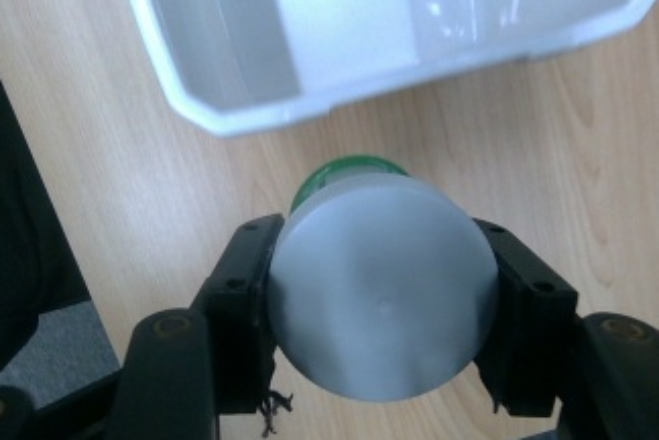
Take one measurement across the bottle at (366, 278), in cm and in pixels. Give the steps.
Real span ≈ 4.2 cm
Edge pixels: (271, 259), (496, 304)
Span in pixels = √((496 - 271)² + (304 - 259)²) = 229 px
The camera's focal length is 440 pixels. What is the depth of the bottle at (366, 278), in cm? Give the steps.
Distance = focal length × real span / span in pixels = 440 × 4.2 / 229 = 8.1 cm
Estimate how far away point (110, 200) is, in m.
0.280
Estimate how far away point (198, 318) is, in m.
0.072
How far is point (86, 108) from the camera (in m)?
0.266
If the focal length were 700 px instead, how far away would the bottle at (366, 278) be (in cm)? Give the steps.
Distance = focal length × real span / span in pixels = 700 × 4.2 / 229 = 12.8 cm
